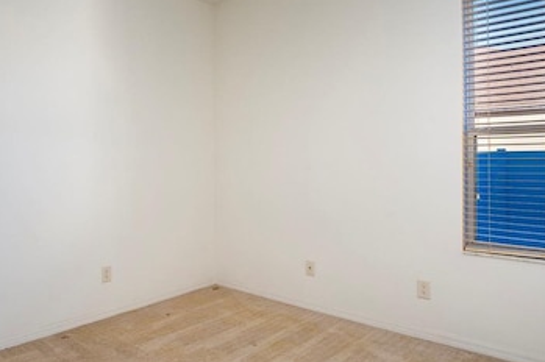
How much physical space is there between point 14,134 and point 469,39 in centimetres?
300

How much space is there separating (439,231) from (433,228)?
0.14ft

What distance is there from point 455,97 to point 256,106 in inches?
64.6

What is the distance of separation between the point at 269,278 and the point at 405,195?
4.68 feet

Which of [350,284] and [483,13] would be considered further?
[350,284]

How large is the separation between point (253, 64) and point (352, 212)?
1.58 metres

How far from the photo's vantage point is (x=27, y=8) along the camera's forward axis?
9.21ft

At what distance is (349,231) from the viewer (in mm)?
3475

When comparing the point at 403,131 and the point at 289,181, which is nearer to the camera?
the point at 403,131

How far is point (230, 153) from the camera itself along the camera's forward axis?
4.20 m

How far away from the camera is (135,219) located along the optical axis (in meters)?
3.62

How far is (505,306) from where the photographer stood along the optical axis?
9.45ft

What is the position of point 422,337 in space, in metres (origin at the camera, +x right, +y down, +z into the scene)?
(0.98, 1.04, 3.16)

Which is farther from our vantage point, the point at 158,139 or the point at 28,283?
the point at 158,139

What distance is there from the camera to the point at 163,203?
152 inches

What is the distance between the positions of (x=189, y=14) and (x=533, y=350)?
3606 millimetres

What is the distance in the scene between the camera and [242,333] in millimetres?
3175

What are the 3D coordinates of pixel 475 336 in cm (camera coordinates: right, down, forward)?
(125, 96, 298)

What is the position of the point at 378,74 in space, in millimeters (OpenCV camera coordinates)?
(742, -769, 3265)

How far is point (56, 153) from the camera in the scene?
3.03 meters

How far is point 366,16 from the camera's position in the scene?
10.9 ft
